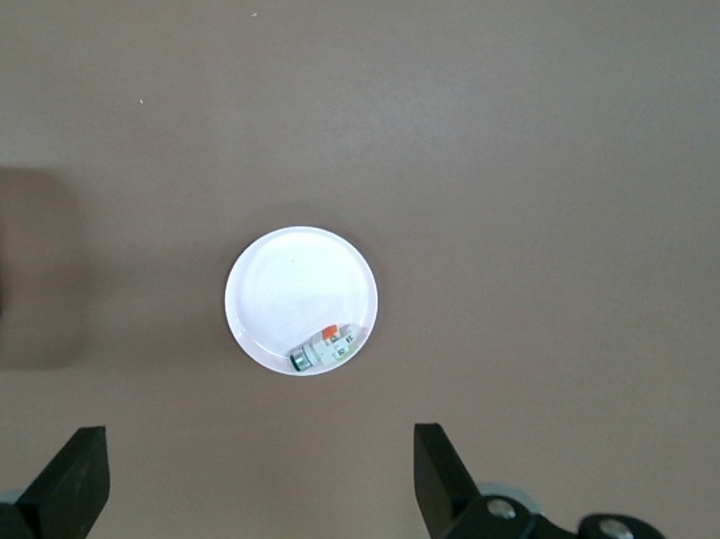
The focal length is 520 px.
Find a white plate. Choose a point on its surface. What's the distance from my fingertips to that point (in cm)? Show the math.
Where the fingertips would meet: at (261, 434), depth ≈ 16.4 cm
White plate: at (300, 282), depth ≈ 64.1 cm
Forward = object depth − fingertip depth = 64.1 − 16.4 = 47.7 cm
Right of the fingertips ≈ 1.6 cm
Down from the fingertips ≈ -1.4 cm
Distance = √(forward² + right² + down²) = √(47.7² + 1.6² + (-1.4)²) = 47.7 cm
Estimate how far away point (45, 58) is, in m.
0.618
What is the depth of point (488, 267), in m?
0.636
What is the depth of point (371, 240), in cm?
63.6
